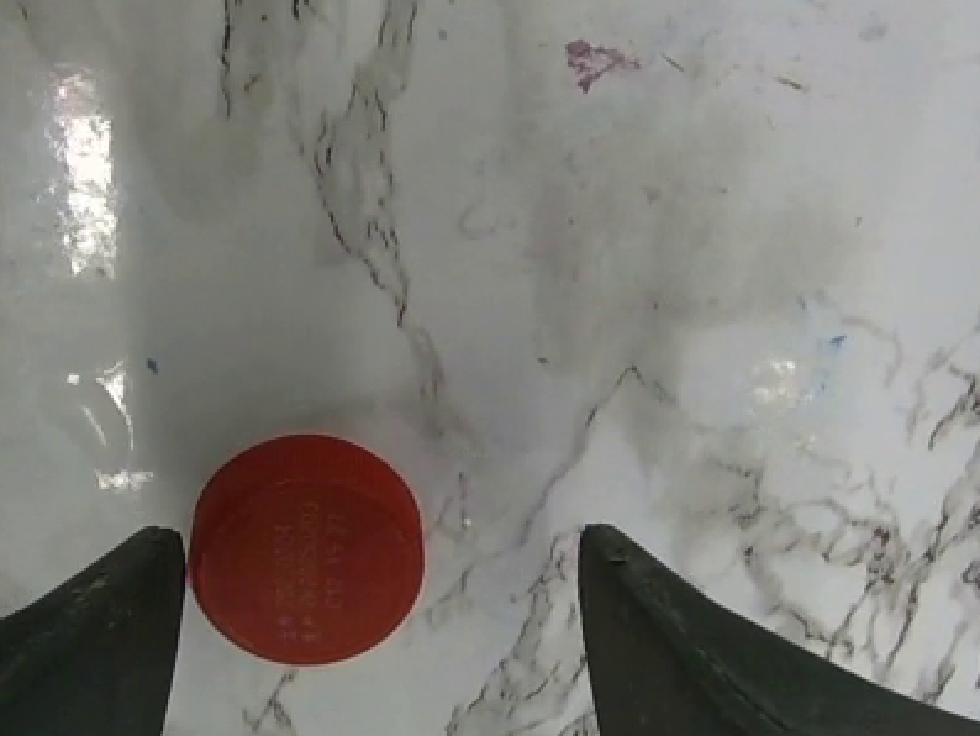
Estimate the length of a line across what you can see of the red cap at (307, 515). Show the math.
Physical size ≈ 4.0 cm
Edge pixels: (307, 435), (307, 663)
Size in pixels = 663 - 435 = 228 px
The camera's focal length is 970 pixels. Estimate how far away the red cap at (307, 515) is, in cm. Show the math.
Depth = focal length × physical size / size in pixels = 970 × 4.0 / 228 = 17.0 cm
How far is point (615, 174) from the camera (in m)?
0.150
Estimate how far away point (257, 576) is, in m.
0.161
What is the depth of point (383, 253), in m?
0.152
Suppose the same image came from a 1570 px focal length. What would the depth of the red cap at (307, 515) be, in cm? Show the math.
Depth = focal length × physical size / size in pixels = 1570 × 4.0 / 228 = 27.5 cm
